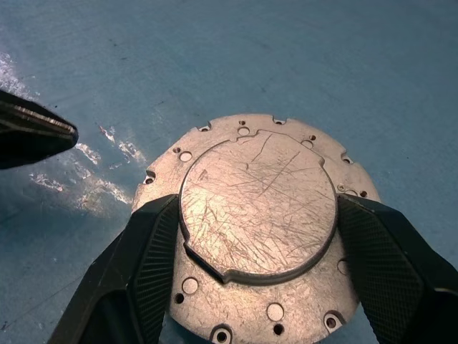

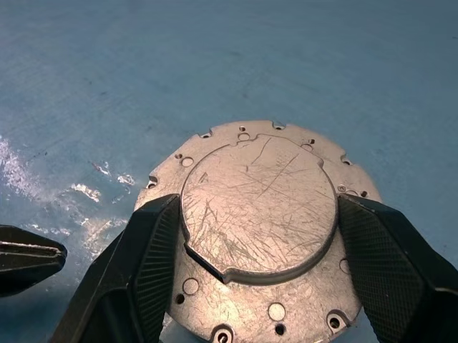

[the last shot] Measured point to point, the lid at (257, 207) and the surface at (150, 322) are 0.048 m apart.
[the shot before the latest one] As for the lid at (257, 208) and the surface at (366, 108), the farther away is the surface at (366, 108).
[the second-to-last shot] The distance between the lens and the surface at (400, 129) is 0.199 m.
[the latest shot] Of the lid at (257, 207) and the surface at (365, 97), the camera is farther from the surface at (365, 97).
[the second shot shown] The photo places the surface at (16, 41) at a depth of 0.245 m.
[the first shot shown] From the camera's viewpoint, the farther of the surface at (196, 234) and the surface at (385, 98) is the surface at (385, 98).
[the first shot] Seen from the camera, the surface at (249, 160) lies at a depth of 0.108 m.
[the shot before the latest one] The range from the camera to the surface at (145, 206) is 0.090 m.
